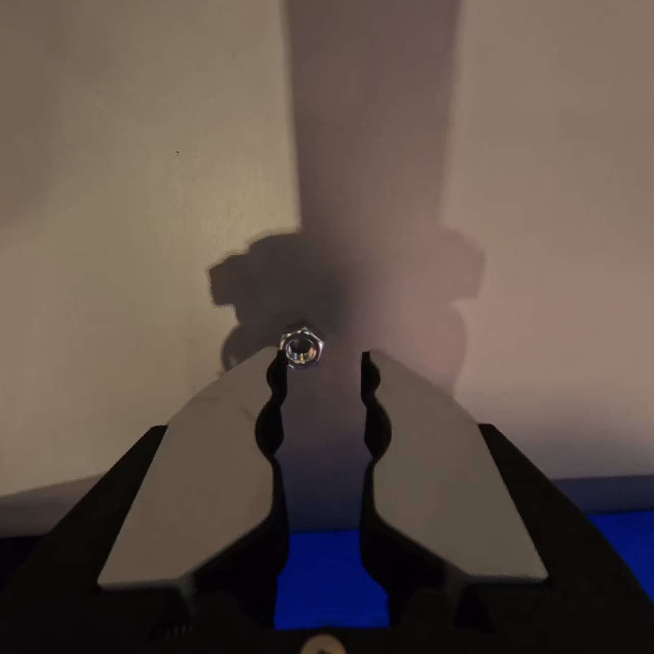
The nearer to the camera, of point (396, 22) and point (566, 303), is point (396, 22).
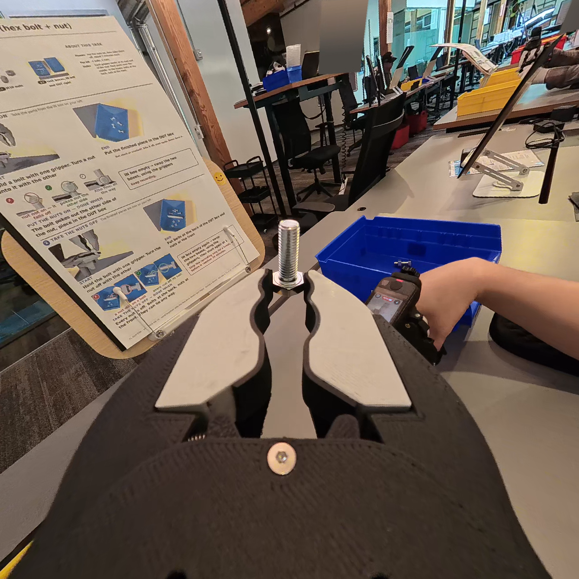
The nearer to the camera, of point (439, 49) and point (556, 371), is point (556, 371).
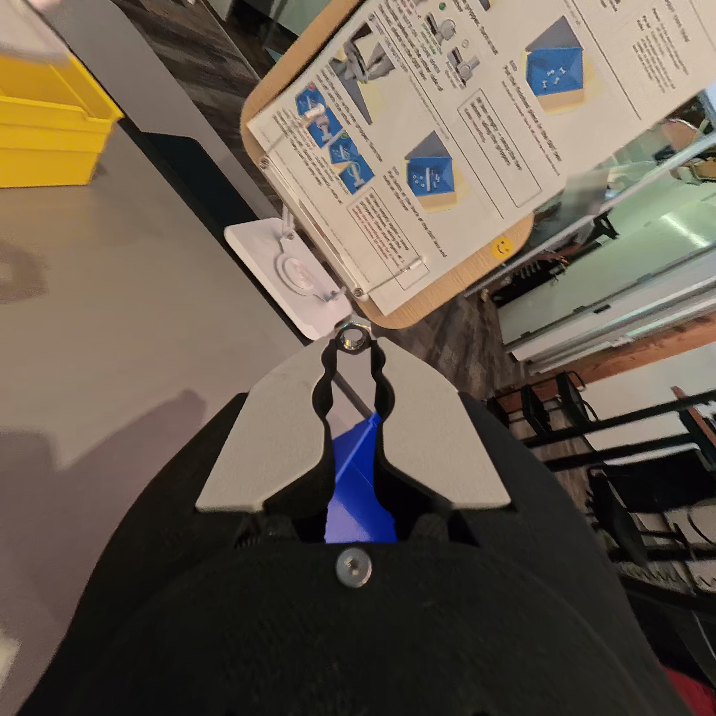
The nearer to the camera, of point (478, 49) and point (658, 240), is point (478, 49).
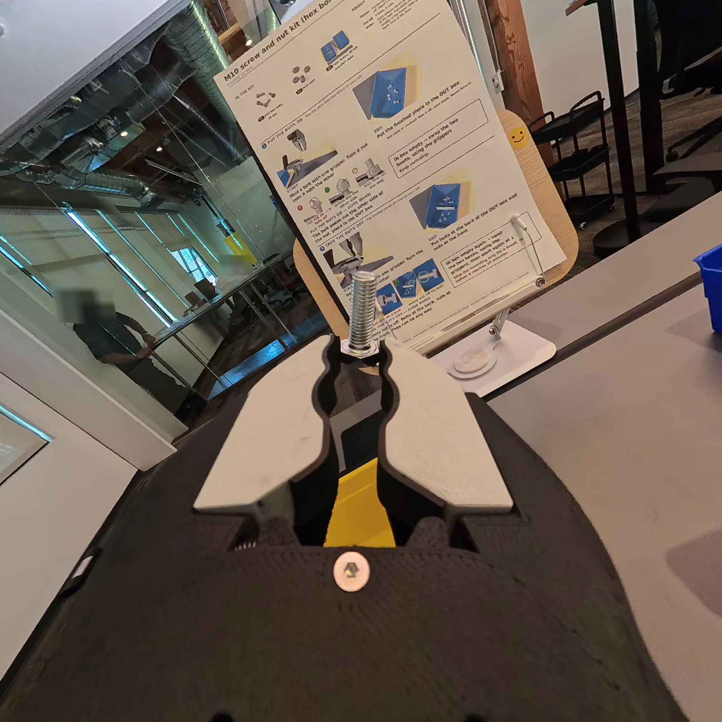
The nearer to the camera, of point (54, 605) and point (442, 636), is point (442, 636).
